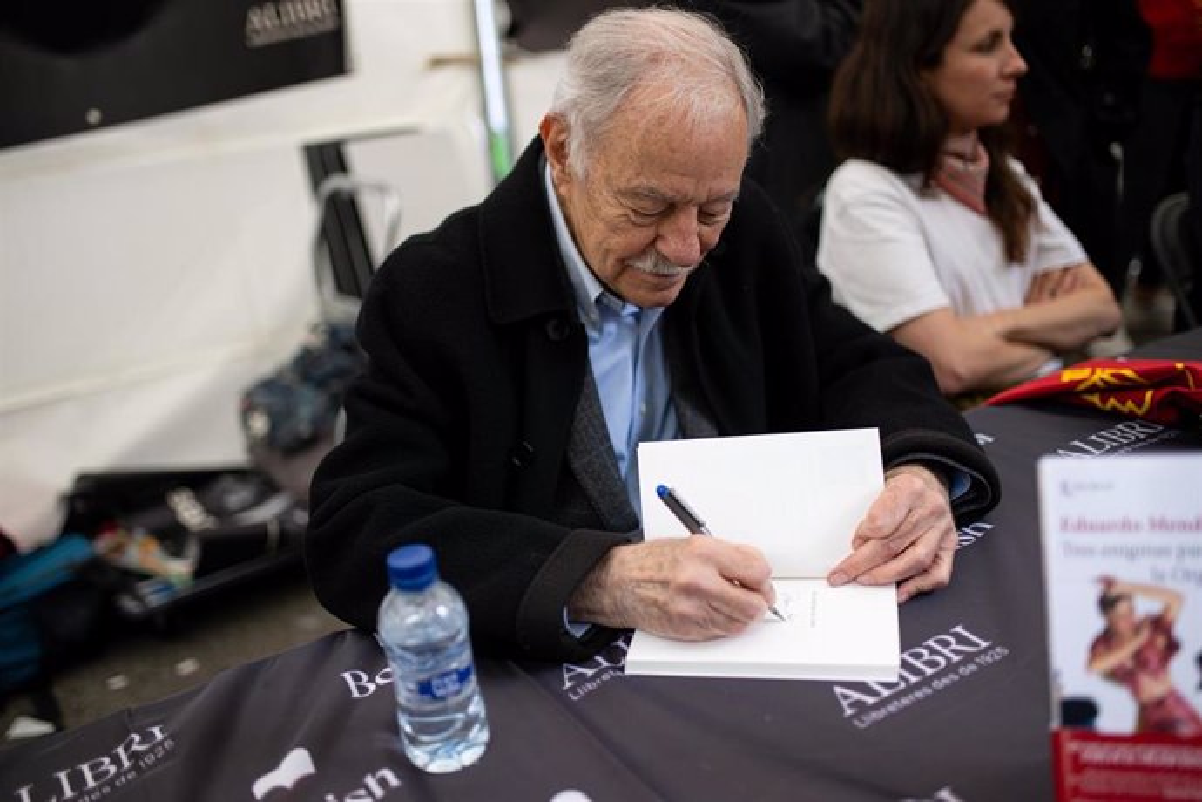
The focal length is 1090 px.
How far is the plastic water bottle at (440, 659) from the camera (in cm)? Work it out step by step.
Edges: (407, 545), (450, 773)
Real size ~ 20.4 cm
Size in the image = sqrt((450 - 407)**2 + (773 - 545)**2) = 232 px
Distance from the camera = focal length * real size / size in the image = 1090 * 20.4 / 232 = 95.8 cm
